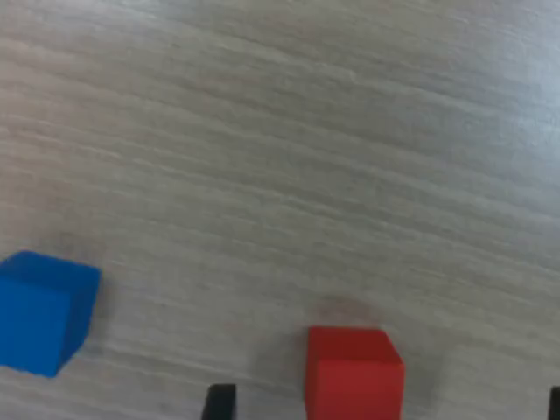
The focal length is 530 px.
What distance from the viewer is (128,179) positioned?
0.548 ft

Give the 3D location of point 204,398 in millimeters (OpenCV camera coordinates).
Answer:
(-25, 63, 181)

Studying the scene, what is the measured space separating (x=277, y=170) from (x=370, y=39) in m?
0.05

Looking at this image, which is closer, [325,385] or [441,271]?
[325,385]

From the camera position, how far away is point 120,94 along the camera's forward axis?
162 mm

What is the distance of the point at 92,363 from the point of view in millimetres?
178

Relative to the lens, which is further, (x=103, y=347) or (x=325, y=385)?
(x=103, y=347)

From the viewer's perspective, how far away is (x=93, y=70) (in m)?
0.16

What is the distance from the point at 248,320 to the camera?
17.7cm

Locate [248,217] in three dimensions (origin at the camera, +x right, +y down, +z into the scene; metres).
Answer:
(-0.010, 0.002, 0.170)

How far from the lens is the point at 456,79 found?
0.538 feet

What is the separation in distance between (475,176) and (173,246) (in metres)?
0.10

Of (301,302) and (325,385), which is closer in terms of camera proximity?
(325,385)

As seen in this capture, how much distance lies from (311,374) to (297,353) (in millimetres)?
15

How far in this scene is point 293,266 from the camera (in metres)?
0.17

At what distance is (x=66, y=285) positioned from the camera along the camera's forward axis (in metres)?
0.15

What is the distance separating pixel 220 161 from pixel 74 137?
45mm

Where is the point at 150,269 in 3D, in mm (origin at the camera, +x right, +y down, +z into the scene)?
(-41, 18, 172)

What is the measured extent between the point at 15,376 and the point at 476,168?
164mm

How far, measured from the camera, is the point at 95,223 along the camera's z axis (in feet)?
0.56

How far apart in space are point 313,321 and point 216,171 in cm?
5.9
